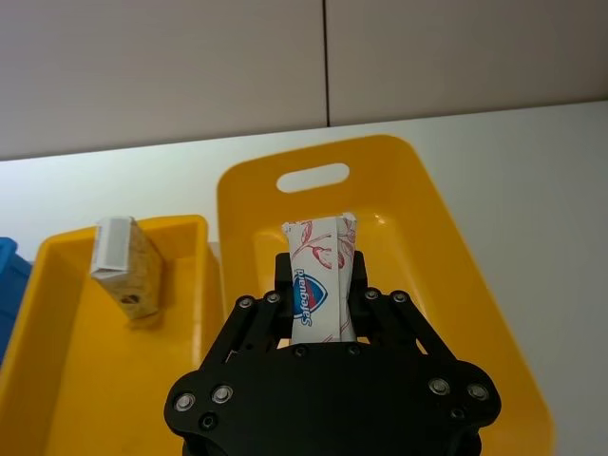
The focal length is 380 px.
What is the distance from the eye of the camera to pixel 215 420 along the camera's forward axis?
0.336 ft

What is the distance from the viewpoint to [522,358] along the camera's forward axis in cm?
25.6

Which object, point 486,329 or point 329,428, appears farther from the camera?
point 486,329

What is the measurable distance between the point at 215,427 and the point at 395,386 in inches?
2.02

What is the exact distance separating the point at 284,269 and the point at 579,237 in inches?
16.87

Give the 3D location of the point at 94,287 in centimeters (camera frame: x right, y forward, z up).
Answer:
(-24.9, 44.0, -7.0)

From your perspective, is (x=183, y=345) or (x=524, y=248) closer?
(x=183, y=345)

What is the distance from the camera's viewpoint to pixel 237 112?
0.549 meters

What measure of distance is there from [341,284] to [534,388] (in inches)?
7.31

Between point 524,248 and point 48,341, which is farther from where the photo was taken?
point 524,248

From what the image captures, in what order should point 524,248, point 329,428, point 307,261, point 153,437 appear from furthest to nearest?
point 524,248
point 153,437
point 307,261
point 329,428

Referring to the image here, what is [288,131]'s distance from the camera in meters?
0.579

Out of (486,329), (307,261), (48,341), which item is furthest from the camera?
(48,341)

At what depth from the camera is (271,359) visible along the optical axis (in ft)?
0.387

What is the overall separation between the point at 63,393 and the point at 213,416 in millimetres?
365

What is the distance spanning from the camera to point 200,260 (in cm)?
37.2

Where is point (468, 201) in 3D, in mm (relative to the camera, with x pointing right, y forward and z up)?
(211, 477, 34)

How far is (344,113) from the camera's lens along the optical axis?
1.858 ft

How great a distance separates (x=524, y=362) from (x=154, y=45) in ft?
1.647

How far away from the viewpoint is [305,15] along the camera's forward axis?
439 mm

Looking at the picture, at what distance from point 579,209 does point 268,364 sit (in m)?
0.497

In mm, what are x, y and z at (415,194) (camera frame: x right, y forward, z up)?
(115, 386, 35)

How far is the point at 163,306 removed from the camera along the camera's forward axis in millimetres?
419
